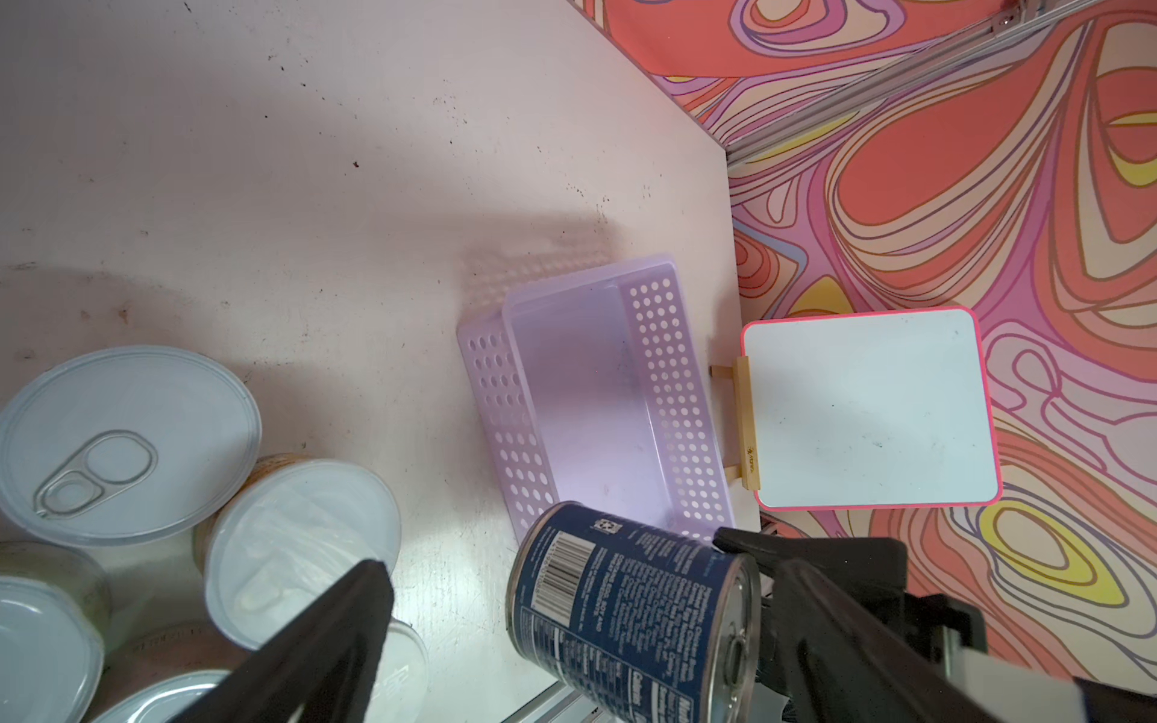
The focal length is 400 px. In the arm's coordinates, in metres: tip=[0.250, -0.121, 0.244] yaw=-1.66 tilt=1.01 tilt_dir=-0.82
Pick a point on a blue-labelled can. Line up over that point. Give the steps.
Blue-labelled can: at (633, 608)
Spot straight below the gripper: (356, 514)
Offset right in the image ≈ 0.083 m
Offset up in the image ≈ -0.036 m
Image right, in the arm's axes = (cos(yaw), sin(yaw)) = (cos(-1.66), sin(-1.66)) = (-0.089, -0.996)
Image up, in the arm's axes = (-sin(yaw), cos(yaw)) = (0.996, -0.089)
Move = offset right × image right + offset up × image up = 0.083 × (-0.089, -0.996) + (-0.036) × (0.996, -0.089) = (-0.043, -0.079) m
New position = tip + move = (0.250, -0.121) + (-0.043, -0.079) = (0.207, -0.200) m
Length of the move = √((-0.043)² + (-0.079)²) = 0.090 m
Lined up already (within 0.02 m)? 0.090 ≥ 0.02, so no
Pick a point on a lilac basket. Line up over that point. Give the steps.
Lilac basket: at (580, 359)
Spot straight below the gripper: (356, 514)
Offset right in the image ≈ 0.240 m
Offset up in the image ≈ 0.117 m
Image right, in the arm's axes = (cos(yaw), sin(yaw)) = (cos(-1.66), sin(-1.66)) = (-0.089, -0.996)
Image up, in the arm's axes = (-sin(yaw), cos(yaw)) = (0.996, -0.089)
Move = offset right × image right + offset up × image up = 0.240 × (-0.089, -0.996) + 0.117 × (0.996, -0.089) = (0.095, -0.249) m
New position = tip + move = (0.250, -0.121) + (0.095, -0.249) = (0.345, -0.370) m
Length of the move = √(0.095² + (-0.249)²) = 0.267 m
Lined up already (within 0.02 m)? 0.267 ≥ 0.02, so no
